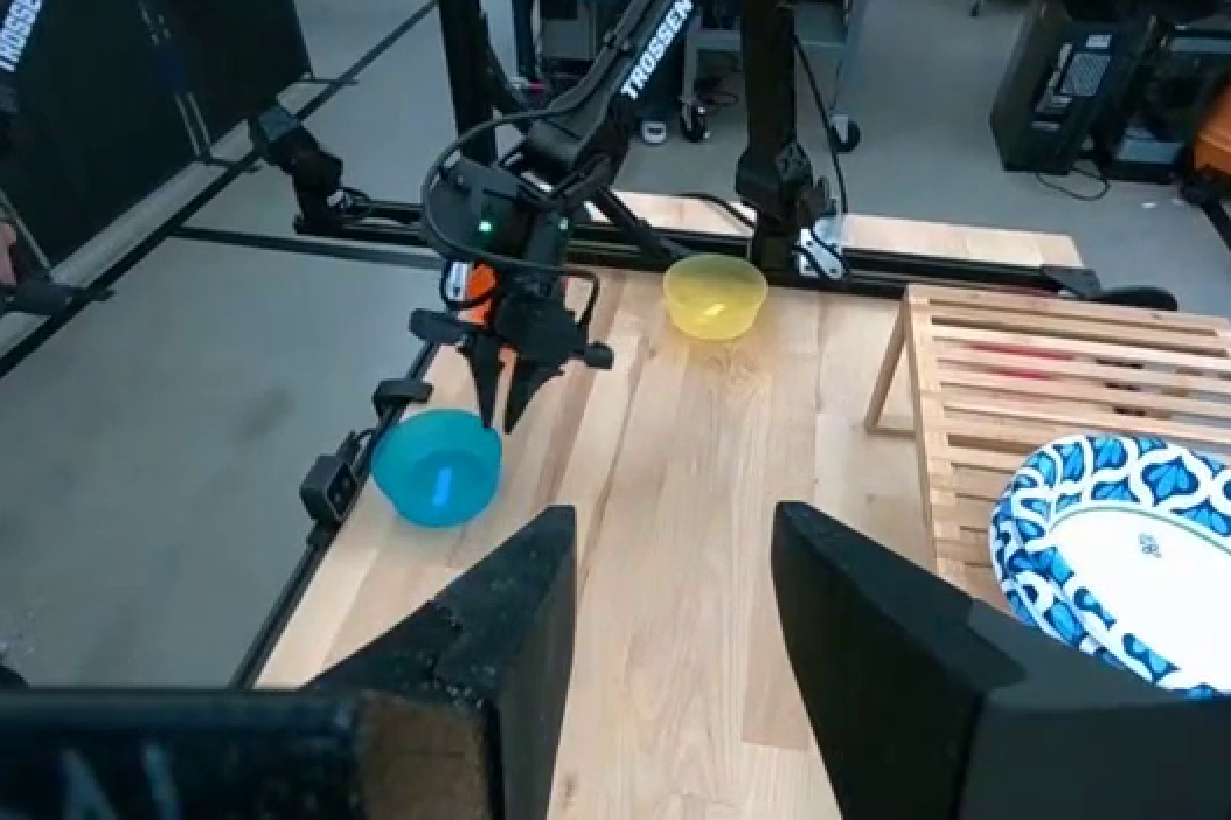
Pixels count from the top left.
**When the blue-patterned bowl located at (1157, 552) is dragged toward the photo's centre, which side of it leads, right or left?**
left

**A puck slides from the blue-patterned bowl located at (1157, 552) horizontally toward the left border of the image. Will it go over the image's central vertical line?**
yes

